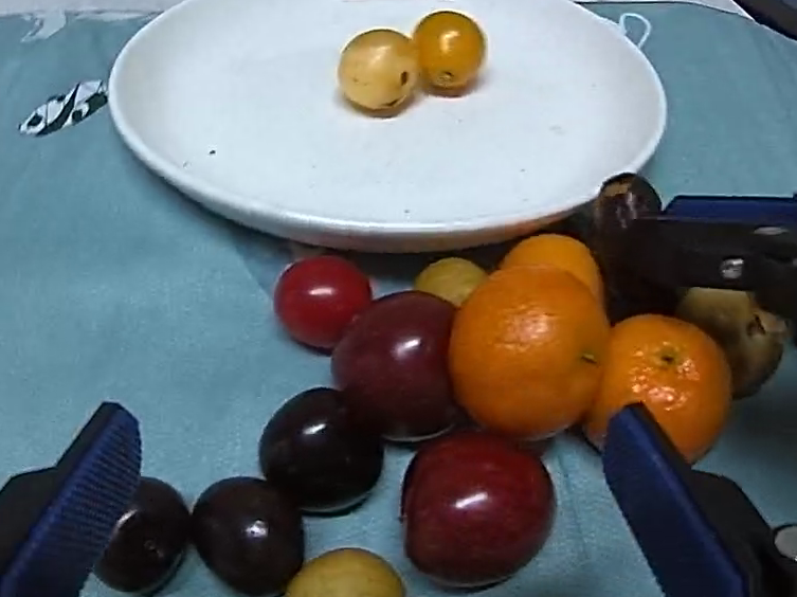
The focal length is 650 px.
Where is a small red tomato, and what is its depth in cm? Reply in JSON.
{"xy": [319, 291], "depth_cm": 19.5}
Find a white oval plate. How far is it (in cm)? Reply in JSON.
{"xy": [224, 95], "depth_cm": 30.7}
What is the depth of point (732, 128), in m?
0.29
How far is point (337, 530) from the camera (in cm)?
15.9
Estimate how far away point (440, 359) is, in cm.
16.6
